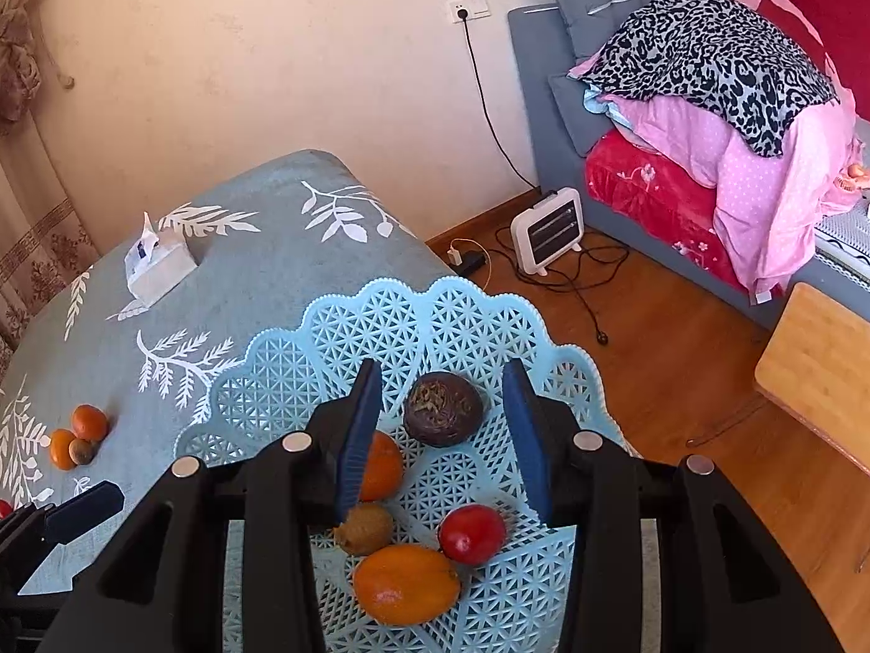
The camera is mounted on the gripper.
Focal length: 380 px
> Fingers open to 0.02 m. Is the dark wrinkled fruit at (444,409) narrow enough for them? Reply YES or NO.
NO
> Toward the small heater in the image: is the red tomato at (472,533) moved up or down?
up
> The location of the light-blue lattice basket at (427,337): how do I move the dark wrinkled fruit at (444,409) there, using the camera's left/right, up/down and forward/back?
left 0.009 m; up 0.029 m; forward 0.034 m
